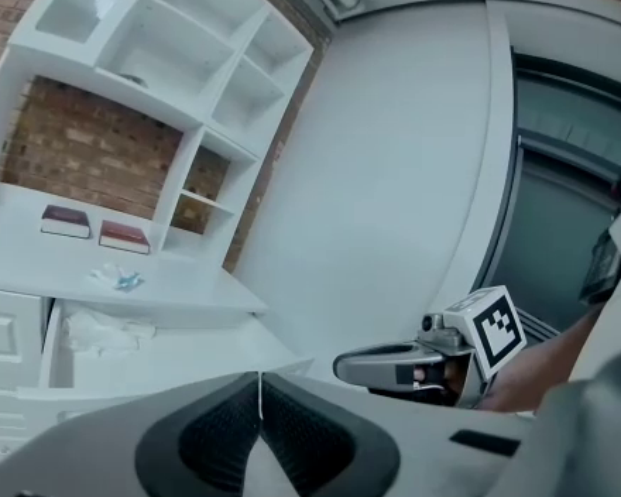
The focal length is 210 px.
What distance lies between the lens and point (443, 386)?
0.18 metres

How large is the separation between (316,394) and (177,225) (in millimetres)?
1118

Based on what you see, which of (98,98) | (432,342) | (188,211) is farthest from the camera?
(188,211)

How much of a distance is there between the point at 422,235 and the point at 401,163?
325 millimetres

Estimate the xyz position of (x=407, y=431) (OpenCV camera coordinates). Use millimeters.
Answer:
(32, 53, 50)

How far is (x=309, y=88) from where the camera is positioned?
52.05 inches

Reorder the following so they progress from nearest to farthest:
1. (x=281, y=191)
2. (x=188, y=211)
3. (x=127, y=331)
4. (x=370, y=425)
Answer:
(x=370, y=425)
(x=127, y=331)
(x=188, y=211)
(x=281, y=191)

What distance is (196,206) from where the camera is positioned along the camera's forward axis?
1007 mm

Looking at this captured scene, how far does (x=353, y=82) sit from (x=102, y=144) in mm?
1334

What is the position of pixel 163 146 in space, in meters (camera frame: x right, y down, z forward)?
(-0.644, -0.493, 0.780)

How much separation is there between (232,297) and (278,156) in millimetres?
1035

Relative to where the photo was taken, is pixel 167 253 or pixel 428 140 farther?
pixel 428 140

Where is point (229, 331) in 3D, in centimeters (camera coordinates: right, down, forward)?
(-26.4, 27.7, 63.9)

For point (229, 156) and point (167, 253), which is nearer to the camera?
point (167, 253)

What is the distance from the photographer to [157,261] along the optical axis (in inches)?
22.82

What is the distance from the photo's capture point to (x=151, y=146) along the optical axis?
74.2 centimetres

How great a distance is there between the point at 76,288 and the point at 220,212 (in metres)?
0.72

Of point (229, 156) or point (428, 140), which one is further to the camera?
point (229, 156)

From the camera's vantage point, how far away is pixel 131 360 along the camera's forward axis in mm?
314

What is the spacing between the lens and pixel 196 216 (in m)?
1.02

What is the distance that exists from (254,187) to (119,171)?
2.484 ft

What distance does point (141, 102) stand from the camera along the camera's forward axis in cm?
52.5

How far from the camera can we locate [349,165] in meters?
1.03
